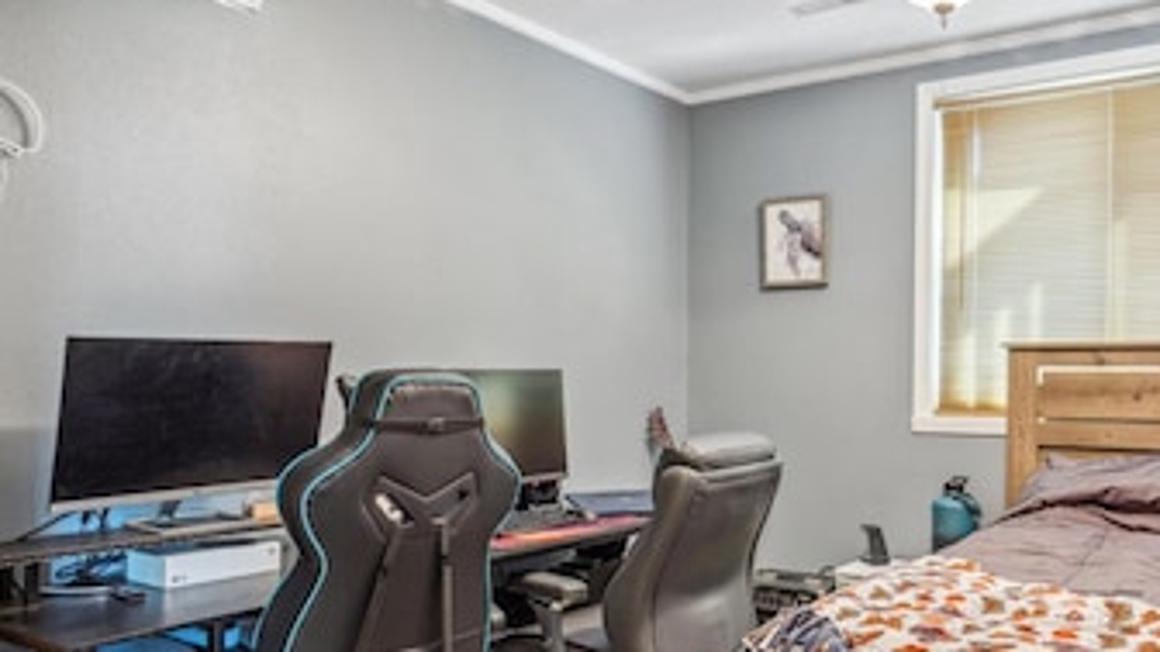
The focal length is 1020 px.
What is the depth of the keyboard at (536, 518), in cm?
339.5
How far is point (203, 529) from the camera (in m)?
2.46
